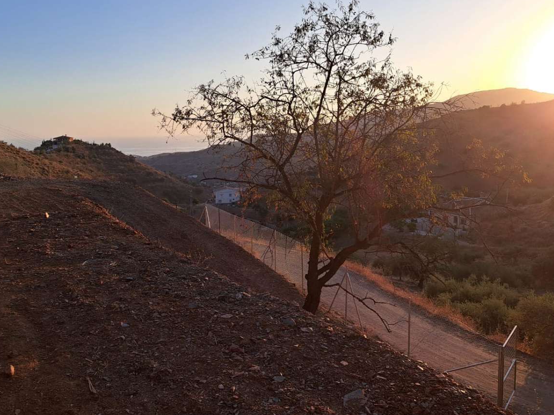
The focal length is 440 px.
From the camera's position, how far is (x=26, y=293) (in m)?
6.96

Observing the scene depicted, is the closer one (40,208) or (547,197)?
(40,208)

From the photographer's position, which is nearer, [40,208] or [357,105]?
[357,105]

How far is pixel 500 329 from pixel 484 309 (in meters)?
1.15

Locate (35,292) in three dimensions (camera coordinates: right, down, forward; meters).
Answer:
(-3.88, 1.35, 7.02)

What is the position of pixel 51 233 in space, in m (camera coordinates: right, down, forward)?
(-5.26, 0.59, 10.14)

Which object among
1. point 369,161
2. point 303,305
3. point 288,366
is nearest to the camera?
point 288,366

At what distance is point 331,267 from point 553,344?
29.8ft

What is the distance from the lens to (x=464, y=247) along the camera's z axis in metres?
36.0

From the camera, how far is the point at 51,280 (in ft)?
24.4

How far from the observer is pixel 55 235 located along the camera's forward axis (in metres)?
9.99

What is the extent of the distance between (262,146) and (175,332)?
4782 millimetres

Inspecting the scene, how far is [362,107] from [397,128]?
2.75 ft

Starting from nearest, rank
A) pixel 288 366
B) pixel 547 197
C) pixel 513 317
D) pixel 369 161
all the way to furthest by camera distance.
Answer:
pixel 288 366 → pixel 369 161 → pixel 513 317 → pixel 547 197

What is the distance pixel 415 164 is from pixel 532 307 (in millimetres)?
9554

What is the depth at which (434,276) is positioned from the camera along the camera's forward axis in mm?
9522

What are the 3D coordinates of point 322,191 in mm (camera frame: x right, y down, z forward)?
(997, -362, 9682)

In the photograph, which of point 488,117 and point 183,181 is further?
point 488,117

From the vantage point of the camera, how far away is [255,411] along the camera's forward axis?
4502 millimetres

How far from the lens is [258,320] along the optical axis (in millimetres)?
6518

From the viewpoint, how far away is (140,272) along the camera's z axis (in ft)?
26.6

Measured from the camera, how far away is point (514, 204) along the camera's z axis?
48722 millimetres

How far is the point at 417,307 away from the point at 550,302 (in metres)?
4.45
